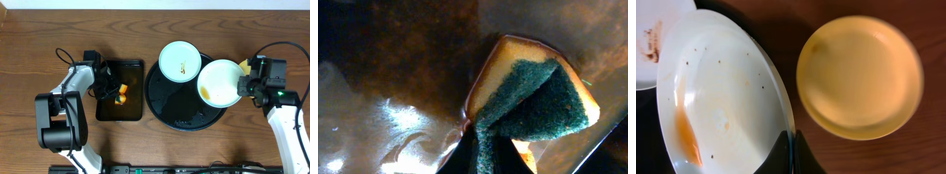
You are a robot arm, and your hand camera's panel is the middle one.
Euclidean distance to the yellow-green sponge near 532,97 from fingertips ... 30mm
